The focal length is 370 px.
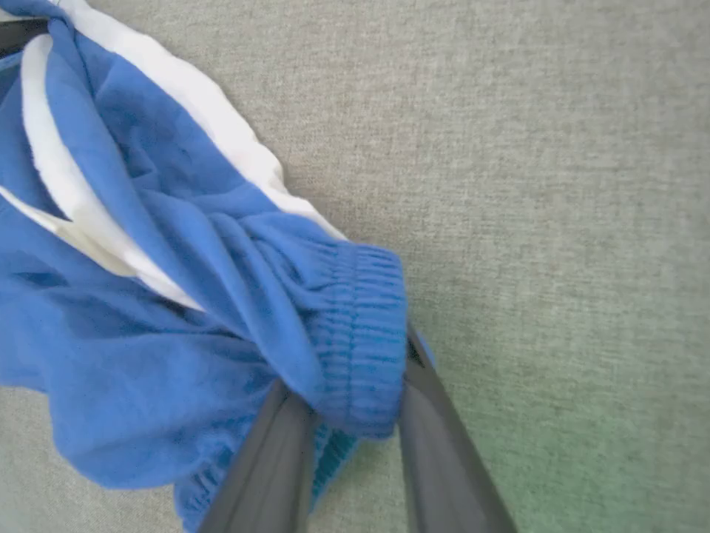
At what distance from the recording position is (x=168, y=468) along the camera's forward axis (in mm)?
95

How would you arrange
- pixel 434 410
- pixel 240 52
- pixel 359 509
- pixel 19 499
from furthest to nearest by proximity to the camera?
pixel 19 499, pixel 240 52, pixel 359 509, pixel 434 410

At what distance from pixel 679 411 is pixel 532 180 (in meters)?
0.069

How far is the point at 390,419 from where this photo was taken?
7.4 centimetres

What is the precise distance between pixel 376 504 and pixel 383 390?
0.057 metres

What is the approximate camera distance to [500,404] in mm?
96

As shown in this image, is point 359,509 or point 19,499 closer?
point 359,509

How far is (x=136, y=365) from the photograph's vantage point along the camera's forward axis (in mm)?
92

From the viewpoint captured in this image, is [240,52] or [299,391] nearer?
[299,391]

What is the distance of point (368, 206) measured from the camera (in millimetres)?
117

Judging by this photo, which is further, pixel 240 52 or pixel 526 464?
pixel 240 52

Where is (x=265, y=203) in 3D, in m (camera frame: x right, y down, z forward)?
(-0.028, -0.020, 0.116)

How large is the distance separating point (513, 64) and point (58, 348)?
0.153 metres

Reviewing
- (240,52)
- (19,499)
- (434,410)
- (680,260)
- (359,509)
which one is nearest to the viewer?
(434,410)

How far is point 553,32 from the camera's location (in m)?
0.108

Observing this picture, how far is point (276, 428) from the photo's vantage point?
2.57 inches

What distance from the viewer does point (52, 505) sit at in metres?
0.173

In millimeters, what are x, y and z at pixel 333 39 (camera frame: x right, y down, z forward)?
(-8, -82, 136)

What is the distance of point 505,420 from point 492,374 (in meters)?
0.013

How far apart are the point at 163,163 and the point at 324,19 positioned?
0.269 ft

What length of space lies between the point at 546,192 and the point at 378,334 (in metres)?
0.062

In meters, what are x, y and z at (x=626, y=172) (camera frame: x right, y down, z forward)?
(0.071, -0.025, 0.094)

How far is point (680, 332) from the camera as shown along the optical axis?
8.4 cm
